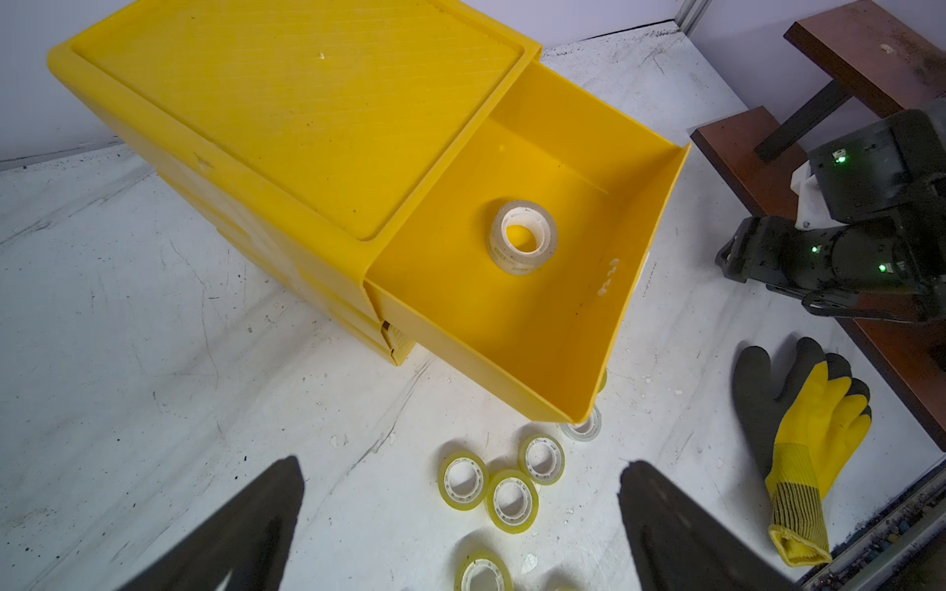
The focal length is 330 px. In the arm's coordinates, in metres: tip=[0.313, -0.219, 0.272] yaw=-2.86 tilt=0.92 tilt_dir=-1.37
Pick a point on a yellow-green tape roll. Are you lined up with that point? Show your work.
Yellow-green tape roll: pixel (510, 493)
Spot straight below the gripper: (438, 467)
Gap right in the image ≈ 0.070 m
Gap up in the image ≈ -0.021 m
Image right, in the arm's axes = (cos(yaw), sin(yaw)) = (cos(-2.86), sin(-2.86)) = (-0.961, -0.278)
Image up, in the arm's axes = (-sin(yaw), cos(yaw)) = (0.278, -0.961)
Move = gap right * image right + gap up * image up = 0.070 * (-0.961, -0.278) + (-0.021) * (0.278, -0.961) = (-0.073, 0.001) m
New position = tip + move = (0.313, -0.219) + (-0.073, 0.001) = (0.240, -0.218) m
Distance to move = sqrt((-0.073)^2 + 0.001^2) = 0.073 m
Lined up (within 0.02 m)? 0.073 >= 0.02, so no
